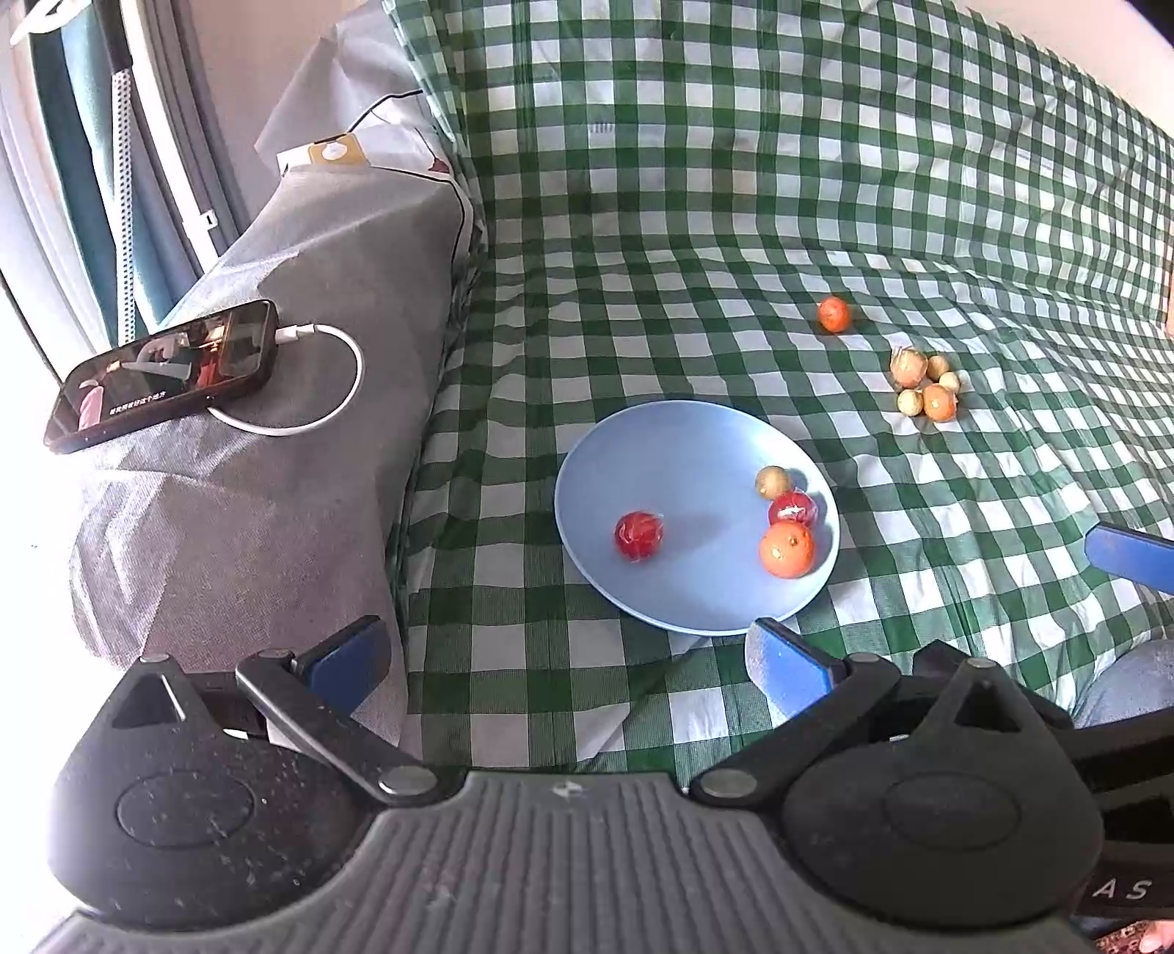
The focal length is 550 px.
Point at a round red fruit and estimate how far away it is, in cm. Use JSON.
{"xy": [637, 531], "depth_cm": 33.3}
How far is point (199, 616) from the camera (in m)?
0.181
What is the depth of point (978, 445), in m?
0.412
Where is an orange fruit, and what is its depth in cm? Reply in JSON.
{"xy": [789, 544], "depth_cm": 32.0}
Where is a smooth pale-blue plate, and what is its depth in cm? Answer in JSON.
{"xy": [687, 461], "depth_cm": 39.6}
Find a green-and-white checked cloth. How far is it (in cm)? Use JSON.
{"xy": [679, 170], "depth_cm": 57.2}
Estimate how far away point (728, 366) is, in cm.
48.1
